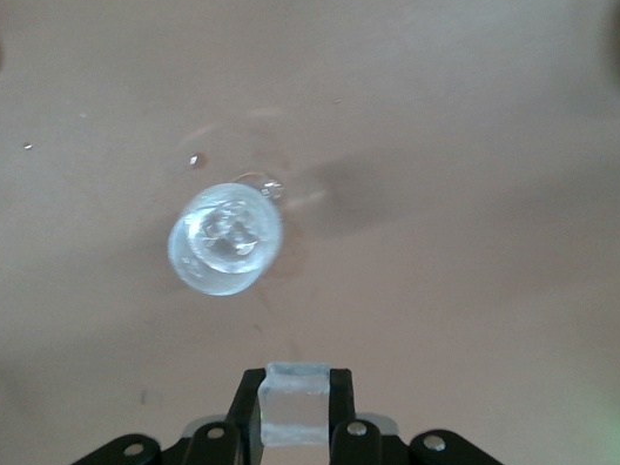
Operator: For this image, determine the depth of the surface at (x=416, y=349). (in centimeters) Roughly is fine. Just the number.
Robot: 54
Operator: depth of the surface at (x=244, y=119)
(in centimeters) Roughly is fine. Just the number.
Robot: 48
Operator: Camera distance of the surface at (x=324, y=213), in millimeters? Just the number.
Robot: 499
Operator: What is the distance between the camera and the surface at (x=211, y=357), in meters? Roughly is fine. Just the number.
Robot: 0.54
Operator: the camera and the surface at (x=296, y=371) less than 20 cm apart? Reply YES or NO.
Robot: YES.
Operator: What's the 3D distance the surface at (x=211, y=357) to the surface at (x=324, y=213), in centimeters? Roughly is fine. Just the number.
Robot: 22
